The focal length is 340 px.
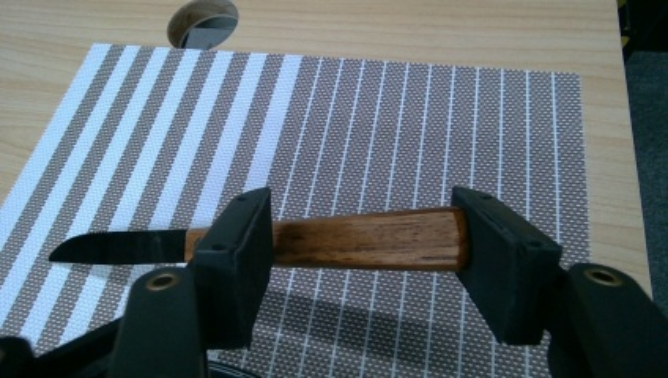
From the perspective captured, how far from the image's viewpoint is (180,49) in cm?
22.2

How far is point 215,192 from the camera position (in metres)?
0.181

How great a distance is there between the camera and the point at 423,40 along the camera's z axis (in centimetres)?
20.3

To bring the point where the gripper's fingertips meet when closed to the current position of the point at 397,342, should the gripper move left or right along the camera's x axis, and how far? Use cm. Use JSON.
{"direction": "right", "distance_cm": 1.8}

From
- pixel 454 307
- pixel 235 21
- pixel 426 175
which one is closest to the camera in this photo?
pixel 454 307

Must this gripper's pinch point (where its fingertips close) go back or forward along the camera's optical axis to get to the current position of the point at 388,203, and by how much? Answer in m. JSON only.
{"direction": "forward", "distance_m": 0.056}

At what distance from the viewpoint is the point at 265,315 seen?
0.155 m

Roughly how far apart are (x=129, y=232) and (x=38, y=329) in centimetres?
6.4

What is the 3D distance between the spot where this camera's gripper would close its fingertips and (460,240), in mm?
35

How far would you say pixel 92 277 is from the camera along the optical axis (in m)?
0.171

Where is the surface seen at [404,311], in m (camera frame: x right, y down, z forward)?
(0.031, 0.053, 0.149)

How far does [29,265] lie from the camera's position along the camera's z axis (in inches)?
7.01

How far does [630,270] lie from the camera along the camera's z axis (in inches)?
5.74

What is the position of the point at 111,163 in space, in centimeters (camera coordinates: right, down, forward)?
(-12.8, -1.5, 19.6)

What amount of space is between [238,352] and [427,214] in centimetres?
11.1

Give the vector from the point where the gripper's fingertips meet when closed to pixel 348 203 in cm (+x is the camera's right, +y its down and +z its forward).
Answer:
(-0.1, 0.1, 5.8)

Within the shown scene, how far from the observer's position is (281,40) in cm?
21.5

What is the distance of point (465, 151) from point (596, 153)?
0.203 ft

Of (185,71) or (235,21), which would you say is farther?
(235,21)

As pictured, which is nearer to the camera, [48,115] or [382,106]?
[382,106]

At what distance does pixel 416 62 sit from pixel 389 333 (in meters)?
0.146

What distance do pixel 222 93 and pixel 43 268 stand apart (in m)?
0.133

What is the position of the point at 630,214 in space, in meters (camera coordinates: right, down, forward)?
(0.135, 0.012, 0.154)

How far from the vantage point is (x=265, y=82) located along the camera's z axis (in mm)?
204

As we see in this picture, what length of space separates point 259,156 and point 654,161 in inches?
43.47

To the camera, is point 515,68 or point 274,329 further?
point 515,68

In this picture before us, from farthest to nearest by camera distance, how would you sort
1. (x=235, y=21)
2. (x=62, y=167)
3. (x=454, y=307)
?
(x=235, y=21) > (x=62, y=167) > (x=454, y=307)
